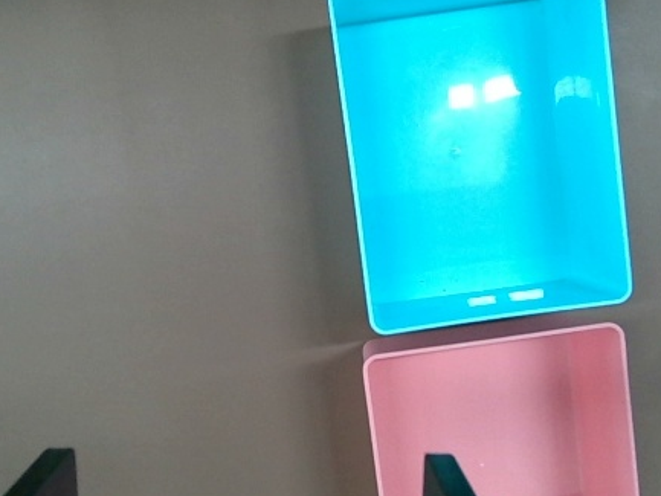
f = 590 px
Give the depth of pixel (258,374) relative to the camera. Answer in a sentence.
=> As far as I can tell, pixel (258,374) is 25.1 inches from the camera.
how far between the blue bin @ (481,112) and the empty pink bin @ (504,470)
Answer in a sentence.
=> The distance of the blue bin @ (481,112) from the empty pink bin @ (504,470) is about 15.3 inches.
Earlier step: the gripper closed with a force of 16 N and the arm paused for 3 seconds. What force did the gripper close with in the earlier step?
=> 16 N
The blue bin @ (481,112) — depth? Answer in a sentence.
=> The blue bin @ (481,112) lies at roughly 25.1 inches from the camera.
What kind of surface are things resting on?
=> They are on a plain, grey-brown surface.
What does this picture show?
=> It shows a blue plastic bin and a pink plastic bin side by side on a grey-brown surface, with dark gripper tips at the bottom edge.
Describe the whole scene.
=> Two open rectangular plastic bins, one bright blue and one pink, sit next to each other on a plain grey-brown surface. Both look empty in the parts that can be seen, and the left side of the surface is clear. Two dark gripper tips show at the bottom edge of the view.
